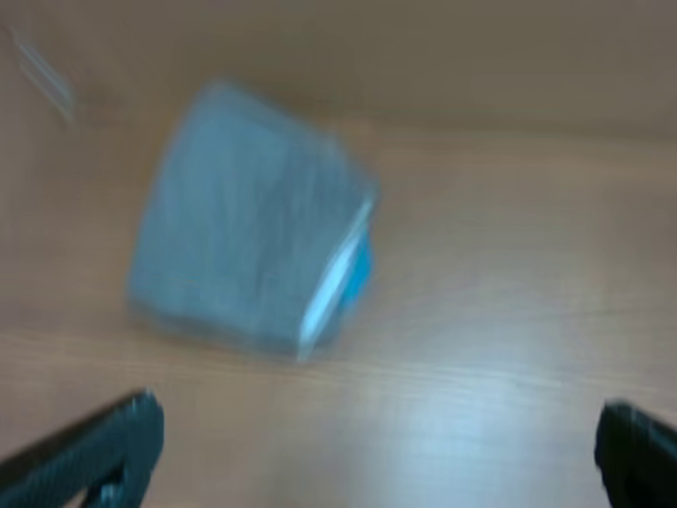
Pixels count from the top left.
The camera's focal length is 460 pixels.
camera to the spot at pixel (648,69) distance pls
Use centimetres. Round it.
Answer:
53 cm.
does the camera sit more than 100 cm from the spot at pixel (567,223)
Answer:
No.
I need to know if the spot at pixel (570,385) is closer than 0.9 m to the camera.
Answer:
Yes.
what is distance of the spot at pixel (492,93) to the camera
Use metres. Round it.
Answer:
0.60 m.
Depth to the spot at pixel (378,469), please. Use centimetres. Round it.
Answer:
50 cm.
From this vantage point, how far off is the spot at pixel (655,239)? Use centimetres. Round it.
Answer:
63 cm.
